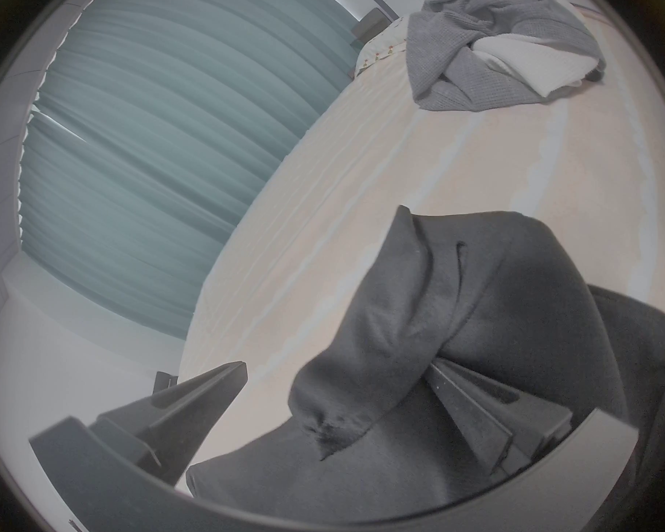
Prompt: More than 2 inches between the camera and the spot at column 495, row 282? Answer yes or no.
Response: yes

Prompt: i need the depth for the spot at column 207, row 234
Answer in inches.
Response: roughly 49.2 inches

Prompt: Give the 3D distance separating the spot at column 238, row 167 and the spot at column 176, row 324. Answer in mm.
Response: roughly 1785 millimeters

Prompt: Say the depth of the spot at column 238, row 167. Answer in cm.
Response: roughly 106.3 centimeters

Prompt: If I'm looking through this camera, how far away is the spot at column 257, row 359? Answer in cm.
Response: roughly 20.0 centimeters

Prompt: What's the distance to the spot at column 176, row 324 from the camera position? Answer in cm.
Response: roughly 164.0 centimeters

